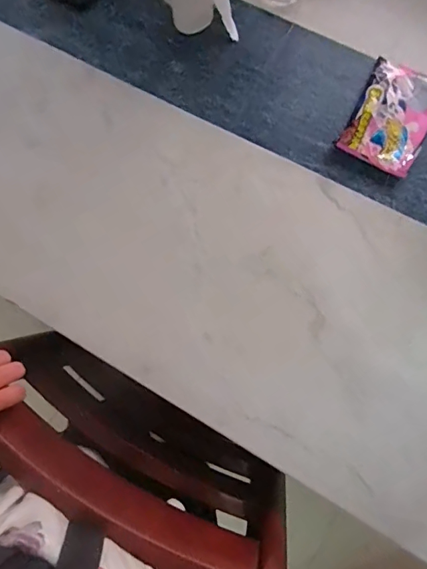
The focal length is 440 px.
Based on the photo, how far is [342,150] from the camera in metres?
0.584

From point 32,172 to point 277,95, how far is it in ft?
1.128

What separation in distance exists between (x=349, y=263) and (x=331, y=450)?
227mm

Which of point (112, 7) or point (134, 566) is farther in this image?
point (112, 7)

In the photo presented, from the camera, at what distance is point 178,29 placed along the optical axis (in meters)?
0.642

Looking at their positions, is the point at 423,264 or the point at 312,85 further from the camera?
the point at 312,85

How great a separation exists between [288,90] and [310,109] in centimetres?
4.2

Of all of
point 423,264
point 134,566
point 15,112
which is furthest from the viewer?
point 15,112

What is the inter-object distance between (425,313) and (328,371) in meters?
0.140

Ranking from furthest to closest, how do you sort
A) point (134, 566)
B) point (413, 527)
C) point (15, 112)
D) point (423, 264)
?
1. point (15, 112)
2. point (423, 264)
3. point (413, 527)
4. point (134, 566)

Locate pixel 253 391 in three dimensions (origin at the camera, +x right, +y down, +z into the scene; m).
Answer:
(0.047, 0.127, 0.521)

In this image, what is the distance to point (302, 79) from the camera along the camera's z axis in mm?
618

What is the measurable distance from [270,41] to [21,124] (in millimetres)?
362

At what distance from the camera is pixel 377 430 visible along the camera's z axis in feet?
1.686

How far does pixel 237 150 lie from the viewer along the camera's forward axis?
58.5 cm

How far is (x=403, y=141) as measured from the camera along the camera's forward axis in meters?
0.578

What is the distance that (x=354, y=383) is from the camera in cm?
52.1

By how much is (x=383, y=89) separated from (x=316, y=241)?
22.3 centimetres

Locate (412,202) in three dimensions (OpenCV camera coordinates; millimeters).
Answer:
(255, -104, 568)

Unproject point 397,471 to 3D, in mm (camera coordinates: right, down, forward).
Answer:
(212, 217, 503)

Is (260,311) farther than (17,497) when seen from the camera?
Yes

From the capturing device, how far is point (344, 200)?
571 mm

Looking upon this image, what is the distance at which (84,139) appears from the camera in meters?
0.603
